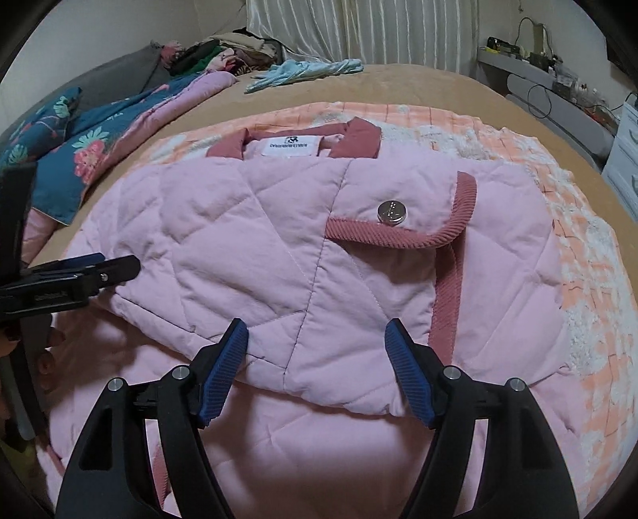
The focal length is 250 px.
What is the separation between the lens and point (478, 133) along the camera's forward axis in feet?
1.025

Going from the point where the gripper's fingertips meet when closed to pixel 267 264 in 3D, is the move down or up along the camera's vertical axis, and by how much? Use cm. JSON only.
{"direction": "up", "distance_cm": 3.5}

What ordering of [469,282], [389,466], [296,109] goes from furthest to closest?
[296,109] > [469,282] > [389,466]

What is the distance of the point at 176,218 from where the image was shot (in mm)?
147

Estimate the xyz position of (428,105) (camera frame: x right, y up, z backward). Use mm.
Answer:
(259, 364, -440)

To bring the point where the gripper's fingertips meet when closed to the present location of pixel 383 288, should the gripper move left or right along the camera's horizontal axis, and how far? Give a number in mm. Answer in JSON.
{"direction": "right", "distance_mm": 30}

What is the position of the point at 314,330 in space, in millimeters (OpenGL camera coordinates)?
(-1, -31, -109)

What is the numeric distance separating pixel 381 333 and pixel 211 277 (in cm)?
9.4

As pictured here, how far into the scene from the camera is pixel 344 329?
0.108m

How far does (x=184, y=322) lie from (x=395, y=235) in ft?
0.398

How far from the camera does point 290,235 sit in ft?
0.411

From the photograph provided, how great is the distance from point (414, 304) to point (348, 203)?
0.202 feet

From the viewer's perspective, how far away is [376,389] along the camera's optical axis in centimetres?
9.4

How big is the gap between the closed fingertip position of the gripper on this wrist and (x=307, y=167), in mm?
100

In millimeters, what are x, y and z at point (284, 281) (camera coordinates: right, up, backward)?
(-16, -9, -117)

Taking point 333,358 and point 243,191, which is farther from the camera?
point 243,191

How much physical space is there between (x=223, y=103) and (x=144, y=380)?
89.5 cm

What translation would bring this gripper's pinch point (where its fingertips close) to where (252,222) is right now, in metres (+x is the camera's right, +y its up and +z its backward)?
(-0.037, 0.058, -0.004)

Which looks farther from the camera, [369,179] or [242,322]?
[369,179]

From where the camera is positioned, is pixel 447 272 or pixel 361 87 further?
pixel 361 87

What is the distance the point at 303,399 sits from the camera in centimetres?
11.0

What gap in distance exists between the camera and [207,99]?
2.932 ft

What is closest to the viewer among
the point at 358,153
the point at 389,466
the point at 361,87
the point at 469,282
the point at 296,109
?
the point at 389,466

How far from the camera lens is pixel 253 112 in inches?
20.75

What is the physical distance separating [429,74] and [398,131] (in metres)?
0.905

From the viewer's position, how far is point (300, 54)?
175.1cm

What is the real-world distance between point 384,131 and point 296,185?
0.918ft
